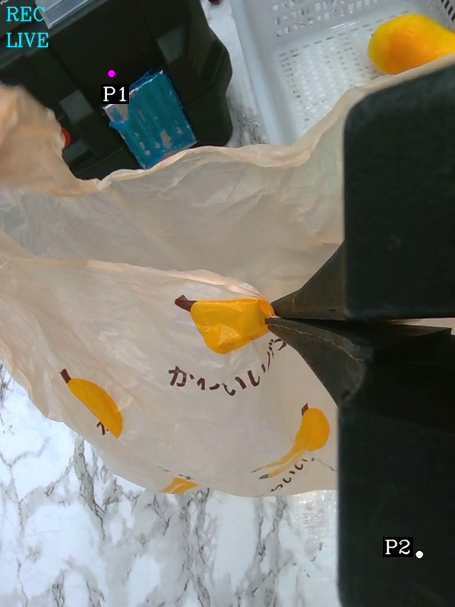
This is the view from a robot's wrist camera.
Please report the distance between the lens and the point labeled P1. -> Roughly 0.326 m.
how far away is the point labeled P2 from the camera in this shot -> Roughly 0.029 m.
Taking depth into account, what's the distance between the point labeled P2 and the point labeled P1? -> Roughly 0.391 m.
